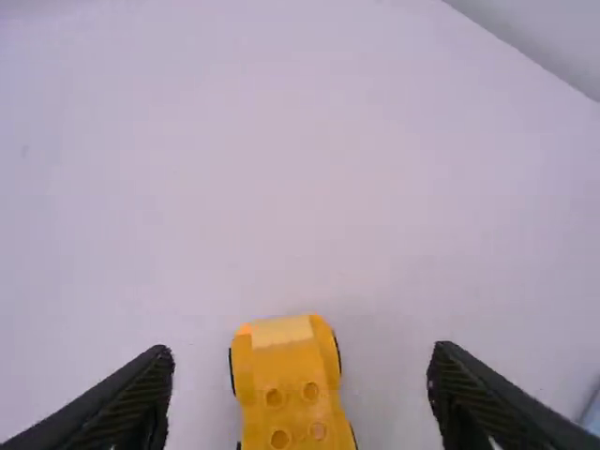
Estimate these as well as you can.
Relative to the camera, pixel <457, 52> is deeper than pixel <397, 203> by 7.0 centimeters.
The range from the camera to pixel <66, 232> is 24.2 centimeters.
The camera sees pixel <127, 78> at a depth of 29.6 centimeters.
Seen from the camera, pixel <546, 328> lies at a depth of 24.2 centimeters.
